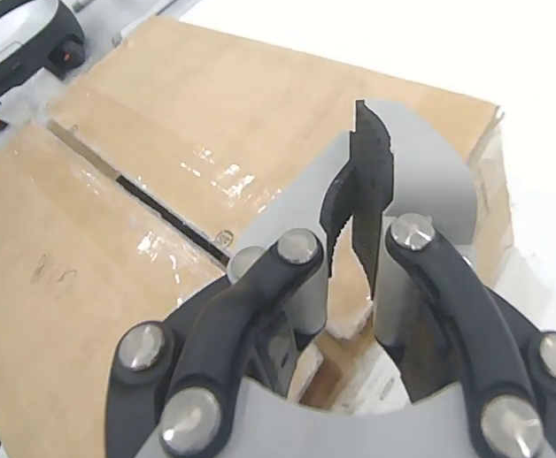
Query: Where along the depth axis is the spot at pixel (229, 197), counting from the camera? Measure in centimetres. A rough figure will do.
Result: 22
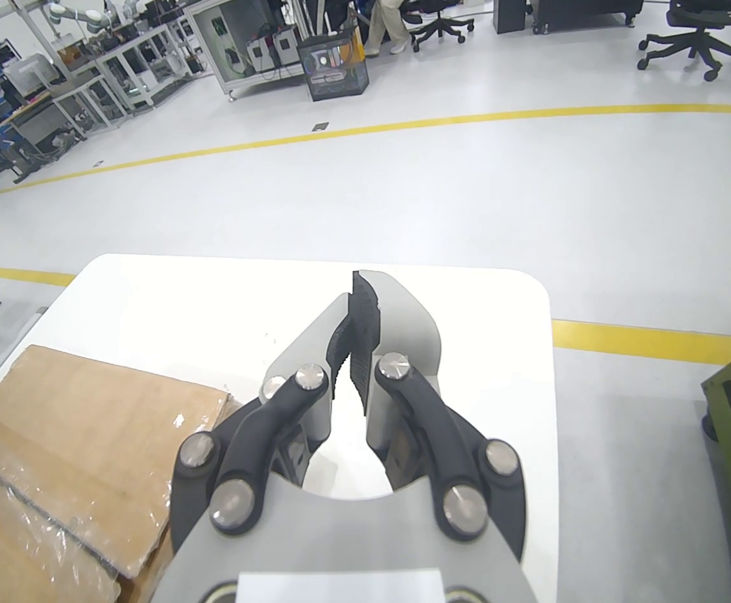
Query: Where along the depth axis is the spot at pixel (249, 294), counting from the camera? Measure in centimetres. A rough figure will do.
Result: 47
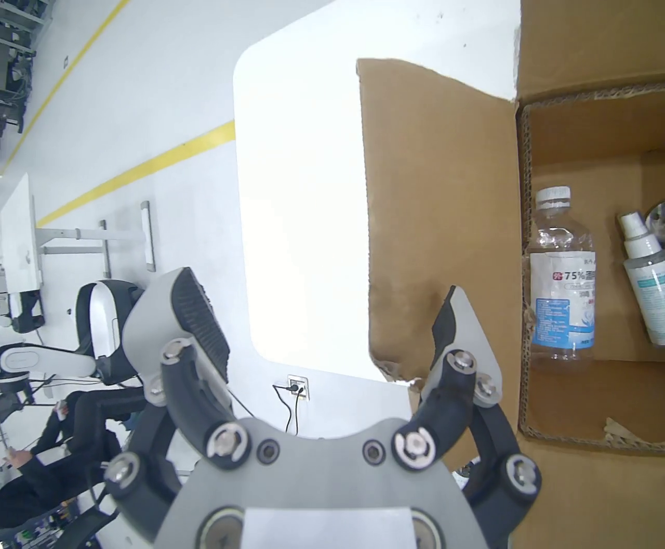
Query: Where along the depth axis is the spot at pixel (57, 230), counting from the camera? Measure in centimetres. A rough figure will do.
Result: 126
